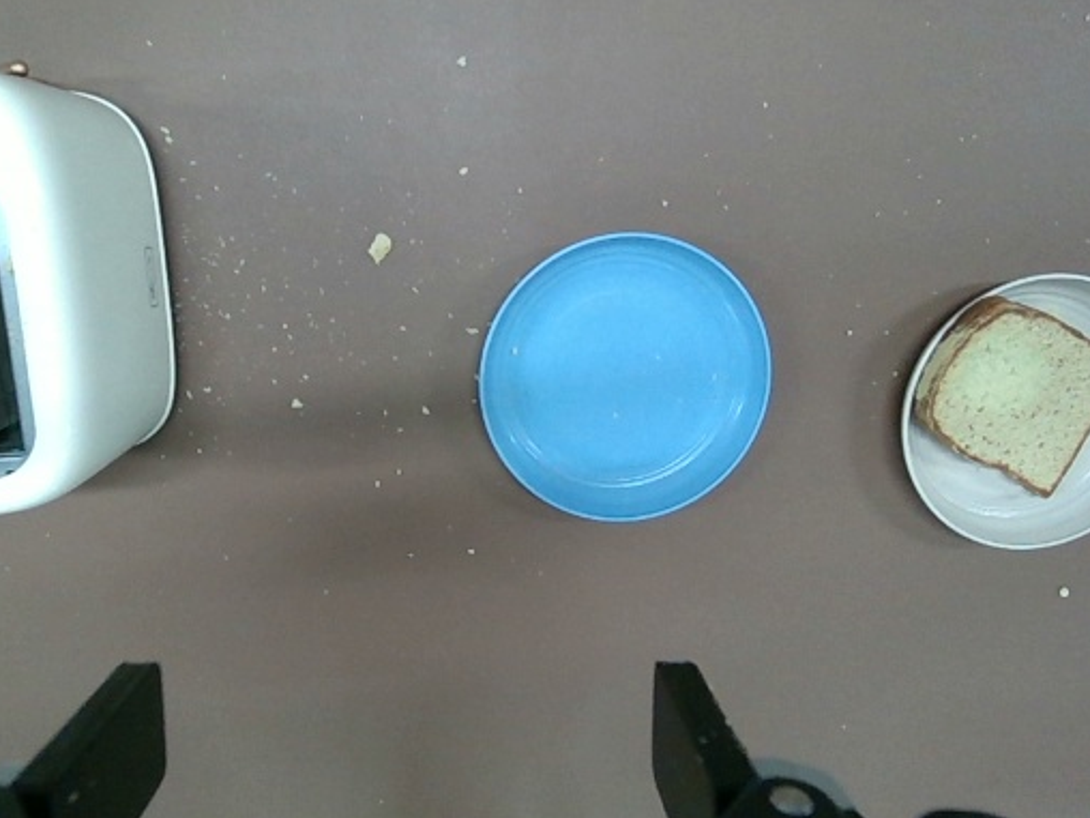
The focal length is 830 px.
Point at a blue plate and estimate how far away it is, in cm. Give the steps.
Pixel: (625, 361)
Opposite edges: (479, 377), (769, 377)
Size in the image = 769 - 479 = 290 px
Actual size ≈ 20.0 cm
Depth = focal length * actual size / size in the image = 830 * 20.0 / 290 = 57.2 cm
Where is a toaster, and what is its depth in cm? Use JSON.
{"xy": [16, 183], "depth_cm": 39.3}
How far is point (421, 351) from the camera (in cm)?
57.6
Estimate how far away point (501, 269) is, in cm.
56.9
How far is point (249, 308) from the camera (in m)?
0.566
